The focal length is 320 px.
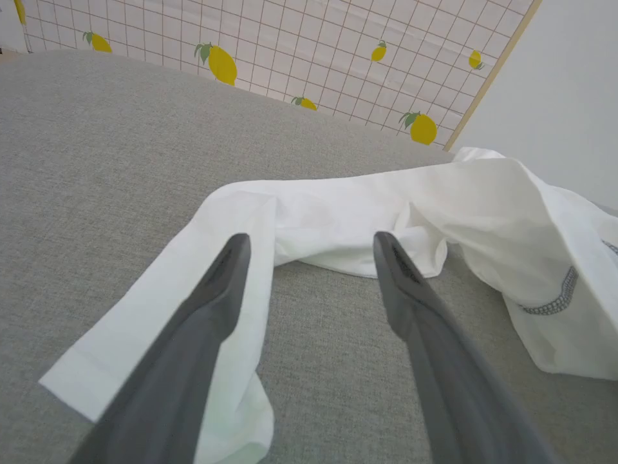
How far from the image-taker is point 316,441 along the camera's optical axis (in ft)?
0.448

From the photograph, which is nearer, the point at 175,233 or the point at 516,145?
the point at 175,233

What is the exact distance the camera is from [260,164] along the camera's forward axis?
0.256 meters

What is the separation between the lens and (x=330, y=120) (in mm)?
375

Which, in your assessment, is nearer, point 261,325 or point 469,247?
point 261,325

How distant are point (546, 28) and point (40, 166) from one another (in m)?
1.171

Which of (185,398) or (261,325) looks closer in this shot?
(185,398)

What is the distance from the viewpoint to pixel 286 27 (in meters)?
0.752

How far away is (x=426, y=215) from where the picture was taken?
0.230 m

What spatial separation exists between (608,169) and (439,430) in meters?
1.494

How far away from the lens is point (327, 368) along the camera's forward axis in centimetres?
15.8

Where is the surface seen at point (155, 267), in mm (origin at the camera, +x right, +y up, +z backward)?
(-81, -18, -164)

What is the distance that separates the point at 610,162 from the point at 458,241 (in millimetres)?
1315

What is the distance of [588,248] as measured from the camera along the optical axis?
162mm

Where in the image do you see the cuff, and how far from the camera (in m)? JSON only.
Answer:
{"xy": [101, 361], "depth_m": 0.132}

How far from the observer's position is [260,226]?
178mm

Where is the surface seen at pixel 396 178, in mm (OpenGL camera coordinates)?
(69, 43, -250)

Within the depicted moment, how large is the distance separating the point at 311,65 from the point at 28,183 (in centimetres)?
76.8
